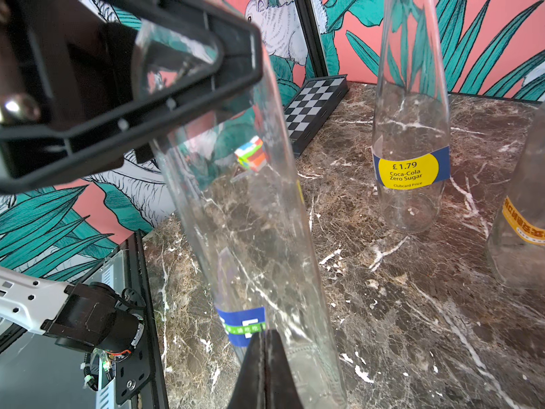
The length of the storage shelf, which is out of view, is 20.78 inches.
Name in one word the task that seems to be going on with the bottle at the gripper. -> Grasping
Which of the point at 444,139 and the point at 55,278 is at the greater distance from the camera? -> point at 55,278
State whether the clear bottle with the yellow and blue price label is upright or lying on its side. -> Upright
How much farther into the scene does the point at 76,305 lie than the blue label at 242,323, in centimeters? Just the number. -> 21.6
Do you think the point at 6,378 or the point at 511,232 is closer to the camera? -> point at 511,232
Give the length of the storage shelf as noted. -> 20.78 inches
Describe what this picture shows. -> A robot gripper is at a clear bottle with a blue and green label above a brown marbled surface, with other clear bottles, a checkered object and a pink wall with a leafy pattern around it.
Of the point at 60,76 and the point at 348,343, which has the smaller depth? -> point at 60,76
